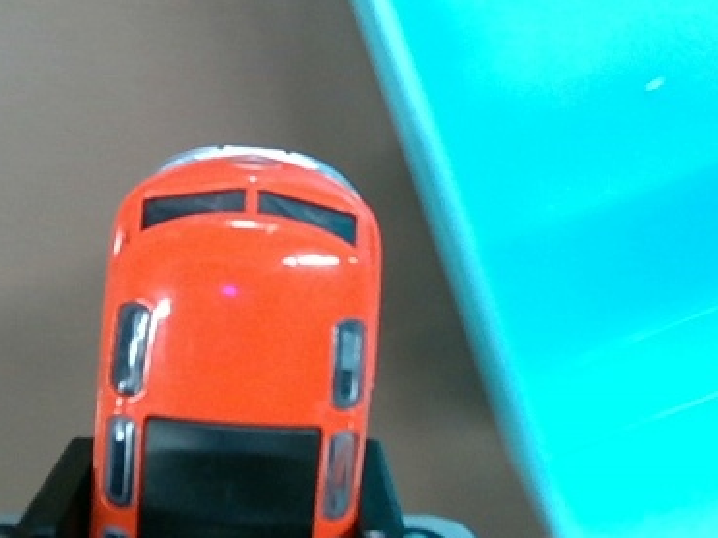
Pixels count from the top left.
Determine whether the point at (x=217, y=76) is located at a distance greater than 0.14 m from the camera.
yep

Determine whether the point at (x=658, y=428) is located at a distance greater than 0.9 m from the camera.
nope

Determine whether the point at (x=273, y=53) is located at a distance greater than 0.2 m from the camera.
yep

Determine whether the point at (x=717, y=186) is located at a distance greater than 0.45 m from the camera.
nope

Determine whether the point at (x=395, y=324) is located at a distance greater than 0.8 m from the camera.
nope

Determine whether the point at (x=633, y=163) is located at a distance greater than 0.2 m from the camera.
yep

